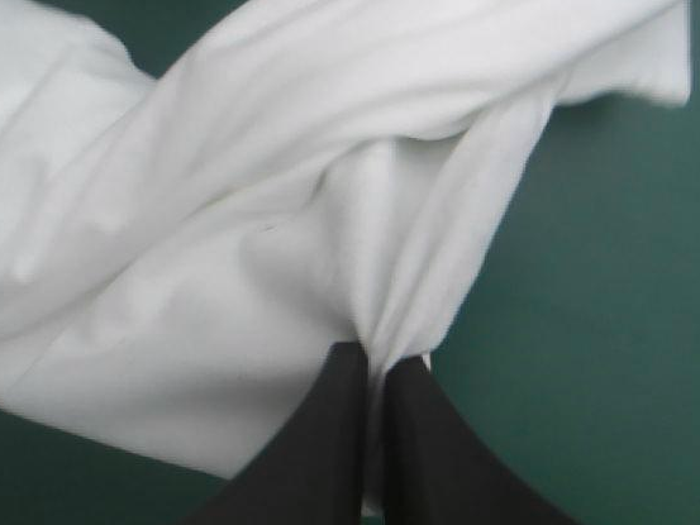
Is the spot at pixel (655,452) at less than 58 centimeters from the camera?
yes
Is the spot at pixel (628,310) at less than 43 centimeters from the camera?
yes
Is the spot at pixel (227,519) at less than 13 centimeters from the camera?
yes
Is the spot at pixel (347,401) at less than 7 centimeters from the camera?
no
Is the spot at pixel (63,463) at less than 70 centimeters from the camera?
yes
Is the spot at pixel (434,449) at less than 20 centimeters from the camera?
yes
